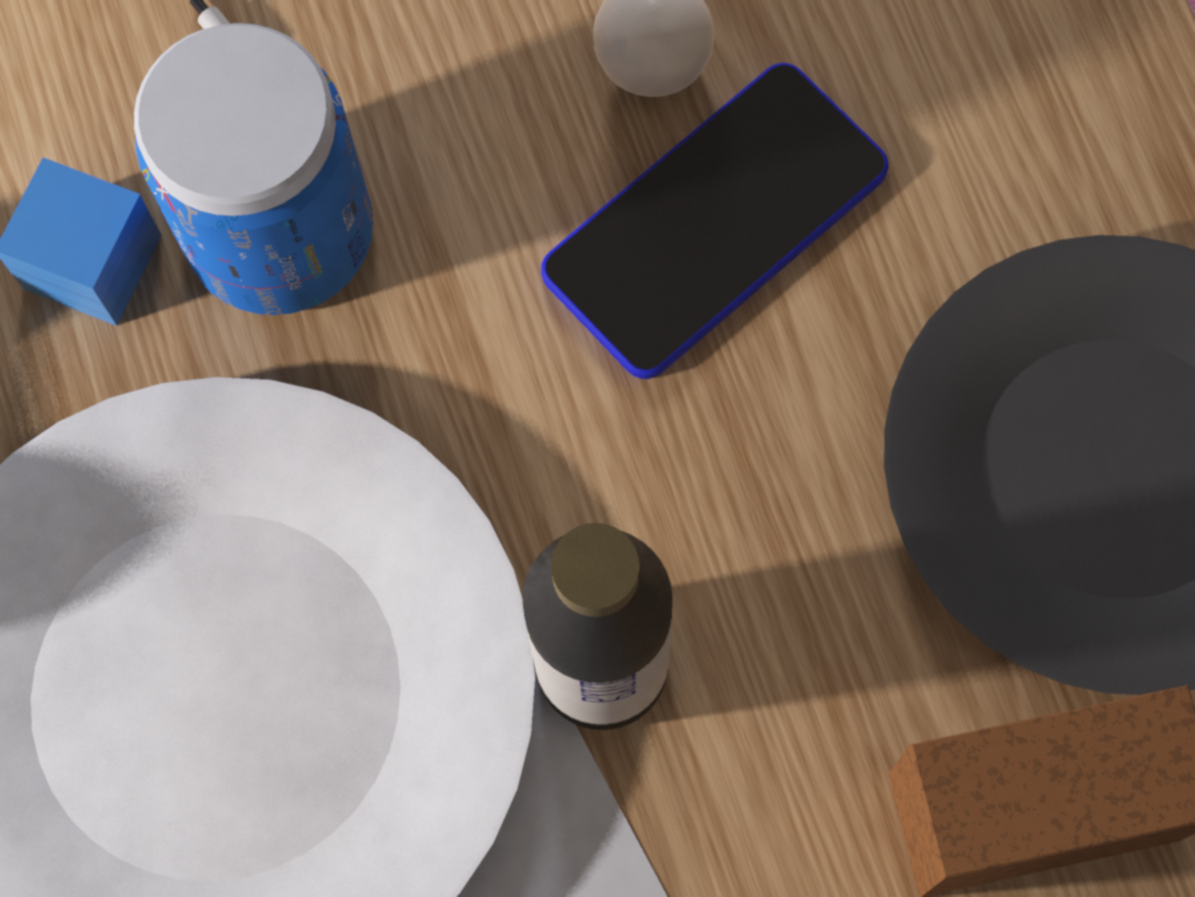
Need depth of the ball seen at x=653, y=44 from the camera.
roughly 95.5 cm
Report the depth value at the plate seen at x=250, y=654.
roughly 92.7 cm
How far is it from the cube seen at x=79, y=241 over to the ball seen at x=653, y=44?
roughly 25.7 cm
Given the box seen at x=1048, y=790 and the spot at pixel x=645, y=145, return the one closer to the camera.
the box seen at x=1048, y=790
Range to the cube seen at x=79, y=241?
roughly 93.6 cm
